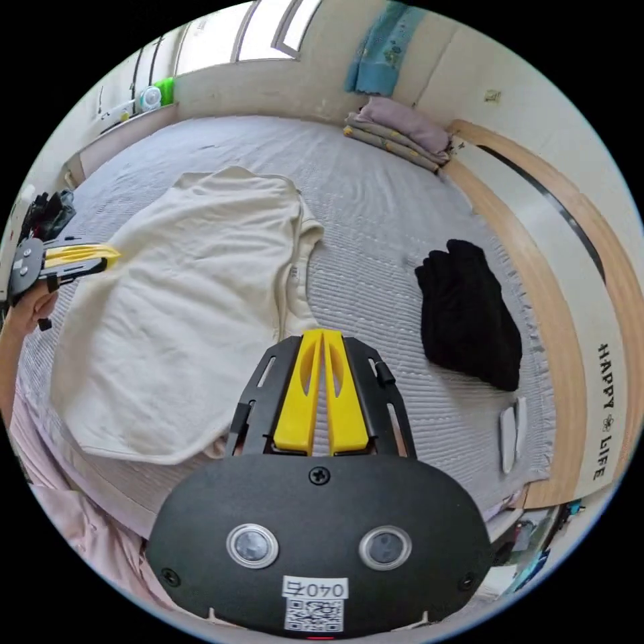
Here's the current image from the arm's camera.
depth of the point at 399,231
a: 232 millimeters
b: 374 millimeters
b
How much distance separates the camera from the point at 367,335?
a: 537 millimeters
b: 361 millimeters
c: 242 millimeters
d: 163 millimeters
c
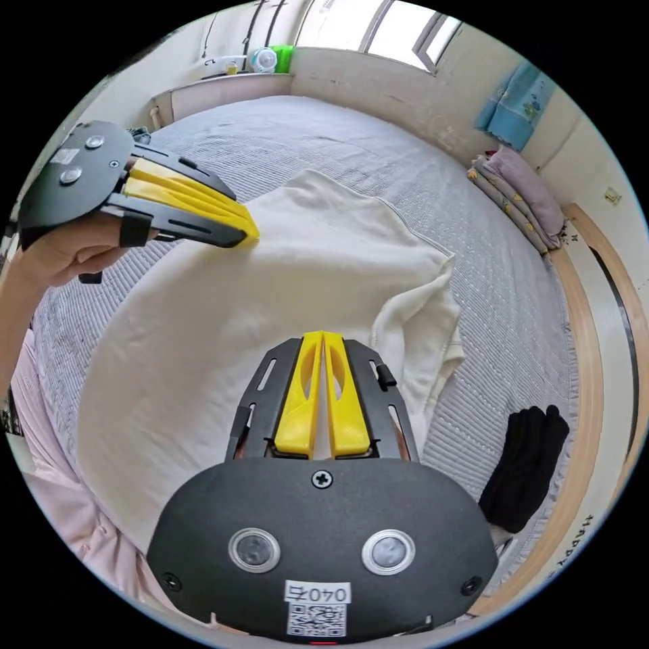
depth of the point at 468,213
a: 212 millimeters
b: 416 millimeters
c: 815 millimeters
b
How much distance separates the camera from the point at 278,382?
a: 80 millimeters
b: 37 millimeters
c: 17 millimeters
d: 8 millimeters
a
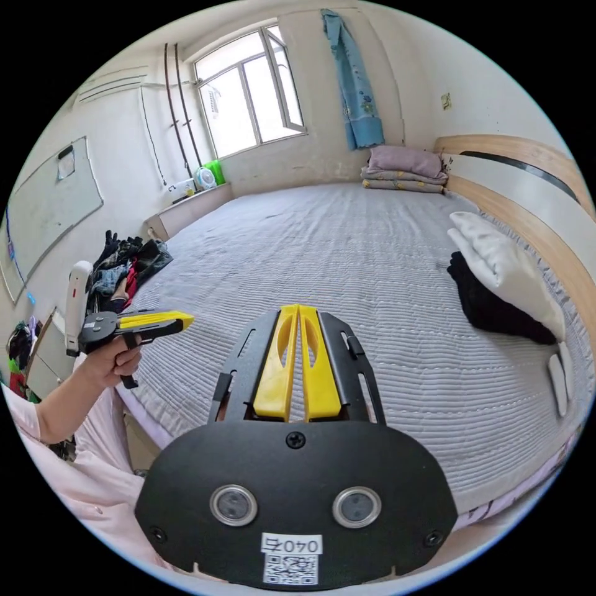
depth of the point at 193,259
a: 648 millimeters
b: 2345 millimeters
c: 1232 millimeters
a
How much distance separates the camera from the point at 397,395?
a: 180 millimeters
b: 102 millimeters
a
